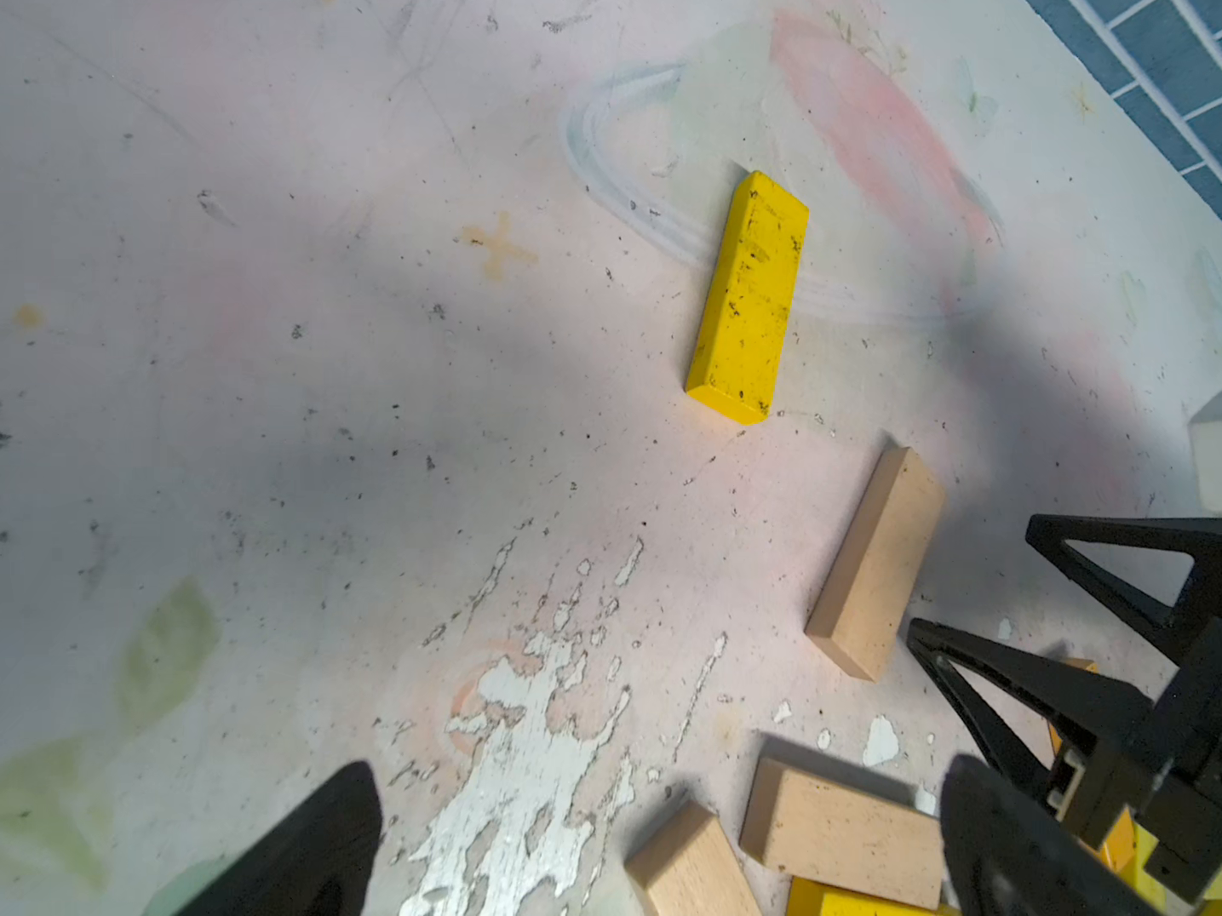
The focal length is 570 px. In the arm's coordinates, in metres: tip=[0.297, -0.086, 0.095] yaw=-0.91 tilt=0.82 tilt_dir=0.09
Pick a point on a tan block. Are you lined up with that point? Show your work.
Tan block: at (862, 602)
Going straight down, the gripper lands at: (512, 679)
Offset right in the picture ≈ 0.134 m
Offset up in the picture ≈ 0.016 m
Picture right, in the arm's axes = (cos(yaw), sin(yaw)) = (cos(-0.91), sin(-0.91)) = (0.614, -0.790)
Picture up, in the arm's axes = (-sin(yaw), cos(yaw)) = (0.790, 0.614)
Move = offset right · picture right + offset up · picture up = 0.134 · (0.614, -0.790) + 0.016 · (0.790, 0.614) = (0.095, -0.096) m
Goal = tip + move = (0.297, -0.086) + (0.095, -0.096) = (0.392, -0.182) m
Length of the move = √(0.095² + (-0.096)²) = 0.135 m
Lined up (within 0.02 m)? 0.135 ≥ 0.02, so no
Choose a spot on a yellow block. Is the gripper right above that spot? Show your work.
Yellow block: at (731, 371)
Going straight down, the gripper lands at: (512, 679)
Offset right in the picture ≈ 0.070 m
Offset up in the picture ≈ 0.094 m
Picture right, in the arm's axes = (cos(yaw), sin(yaw)) = (cos(-0.91), sin(-0.91)) = (0.614, -0.790)
Picture up, in the arm's axes = (-sin(yaw), cos(yaw)) = (0.790, 0.614)
Move = offset right · picture right + offset up · picture up = 0.070 · (0.614, -0.790) + 0.094 · (0.790, 0.614) = (0.117, 0.002) m
Goal = tip + move = (0.297, -0.086) + (0.117, 0.002) = (0.414, -0.084) m
Length of the move = √(0.117² + 0.002²) = 0.117 m
Lined up (within 0.02 m)? 0.117 ≥ 0.02, so no
